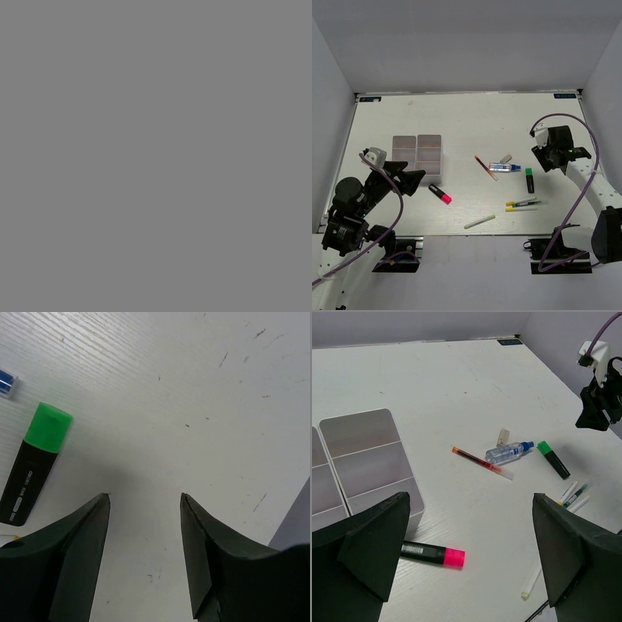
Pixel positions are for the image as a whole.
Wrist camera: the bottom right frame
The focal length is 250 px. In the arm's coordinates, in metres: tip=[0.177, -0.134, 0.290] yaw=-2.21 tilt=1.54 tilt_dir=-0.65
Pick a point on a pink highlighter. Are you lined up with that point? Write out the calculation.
Pink highlighter: at (432, 554)
Spot straight below the gripper: (410, 594)
Error right in the picture ≈ 0.022 m
Error up in the picture ≈ 0.055 m
Picture right, in the arm's axes = (cos(yaw), sin(yaw)) = (cos(-2.21), sin(-2.21)) = (-0.597, -0.803)
Picture up, in the arm's axes = (-sin(yaw), cos(yaw)) = (0.803, -0.597)
Move = error right · picture right + error up · picture up = 0.022 · (-0.597, -0.803) + 0.055 · (0.803, -0.597) = (0.031, -0.051) m
Target = tip + move = (0.177, -0.134) + (0.031, -0.051) = (0.208, -0.185) m
Length of the move = √(0.031² + (-0.051)²) = 0.060 m
Lined up (within 0.02 m)? 0.060 ≥ 0.02, so no
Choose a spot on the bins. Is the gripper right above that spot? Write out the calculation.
Bins: at (361, 434)
Spot straight below the gripper: (410, 594)
Error right in the picture ≈ -0.116 m
Error up in the picture ≈ 0.192 m
Picture right, in the arm's axes = (cos(yaw), sin(yaw)) = (cos(-2.21), sin(-2.21)) = (-0.597, -0.803)
Picture up, in the arm's axes = (-sin(yaw), cos(yaw)) = (0.803, -0.597)
Move = error right · picture right + error up · picture up = -0.116 · (-0.597, -0.803) + 0.192 · (0.803, -0.597) = (0.223, -0.021) m
Target = tip + move = (0.177, -0.134) + (0.223, -0.021) = (0.400, -0.155) m
Length of the move = √(0.223² + (-0.021)²) = 0.224 m
Lined up (within 0.02 m)? 0.224 ≥ 0.02, so no
